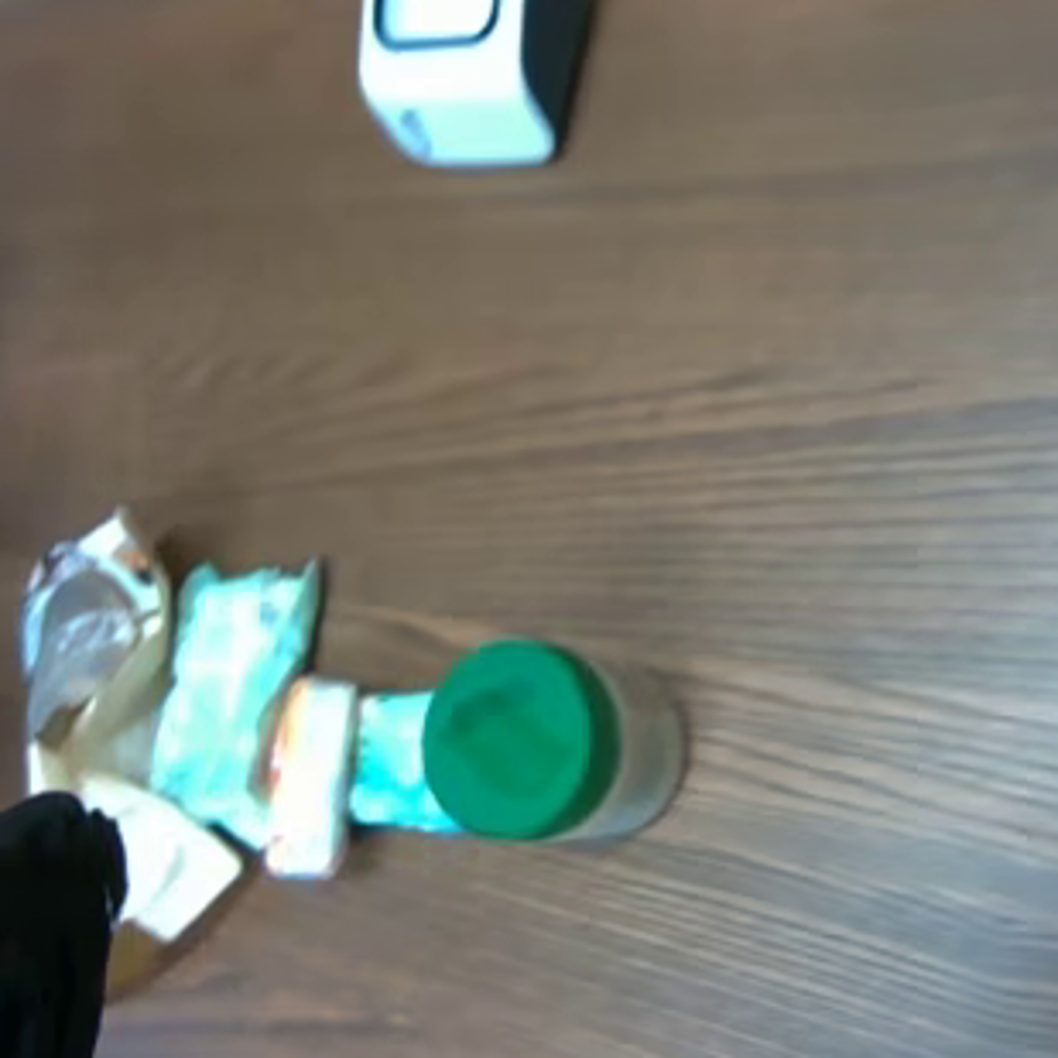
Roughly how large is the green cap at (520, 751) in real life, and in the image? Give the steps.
Real size: about 6.3 cm
Edge pixels: (520, 641), (520, 837)
Apparent size = 837 - 641 = 196 px
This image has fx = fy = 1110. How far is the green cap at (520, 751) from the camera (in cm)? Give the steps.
Depth = focal length * real size / apparent size = 1110 * 6.3 / 196 = 35.7 cm
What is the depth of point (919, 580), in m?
0.419
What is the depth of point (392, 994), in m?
0.452
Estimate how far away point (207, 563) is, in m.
0.555
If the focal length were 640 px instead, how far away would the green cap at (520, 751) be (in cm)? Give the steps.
Depth = focal length * real size / apparent size = 640 * 6.3 / 196 = 20.6 cm
